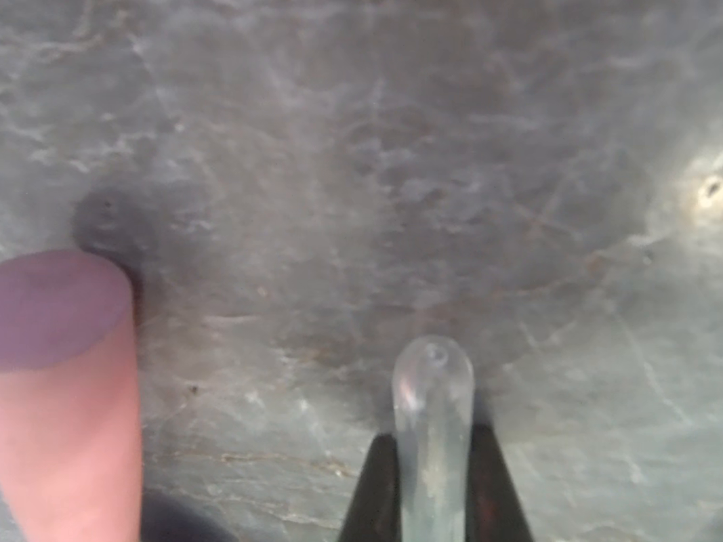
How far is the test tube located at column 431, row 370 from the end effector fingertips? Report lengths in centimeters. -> 2.5 cm
